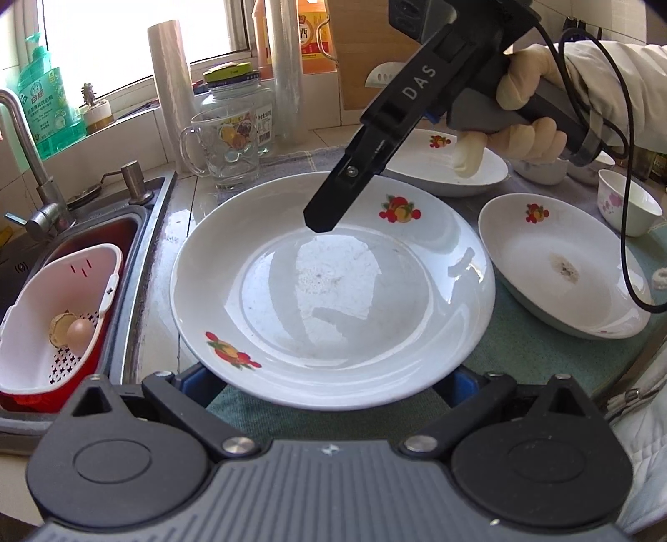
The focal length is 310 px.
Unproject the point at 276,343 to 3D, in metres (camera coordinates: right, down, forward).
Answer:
(-0.027, 0.032, 0.150)

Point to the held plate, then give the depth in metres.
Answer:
(334, 288), 0.176 metres

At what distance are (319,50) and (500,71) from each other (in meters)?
0.411

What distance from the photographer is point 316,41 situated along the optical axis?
41.2 cm

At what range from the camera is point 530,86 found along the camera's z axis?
0.126 m

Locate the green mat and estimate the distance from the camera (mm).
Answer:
(542, 355), 165 mm

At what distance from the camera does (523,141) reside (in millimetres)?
141

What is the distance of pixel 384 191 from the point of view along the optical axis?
0.681ft

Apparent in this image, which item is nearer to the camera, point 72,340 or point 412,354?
point 412,354

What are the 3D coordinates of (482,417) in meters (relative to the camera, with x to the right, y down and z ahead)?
(0.040, 0.036, 0.068)

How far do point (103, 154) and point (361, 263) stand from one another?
1.733 ft

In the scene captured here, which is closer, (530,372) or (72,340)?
(530,372)

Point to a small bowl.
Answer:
(611, 199)

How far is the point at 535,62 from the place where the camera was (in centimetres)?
11.9

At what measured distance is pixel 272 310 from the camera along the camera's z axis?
0.164m

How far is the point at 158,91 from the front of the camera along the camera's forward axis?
0.336 meters

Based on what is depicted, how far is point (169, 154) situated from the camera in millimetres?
460

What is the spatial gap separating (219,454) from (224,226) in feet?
0.491

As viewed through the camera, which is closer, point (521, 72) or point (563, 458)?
point (563, 458)

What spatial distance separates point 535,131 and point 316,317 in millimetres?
172
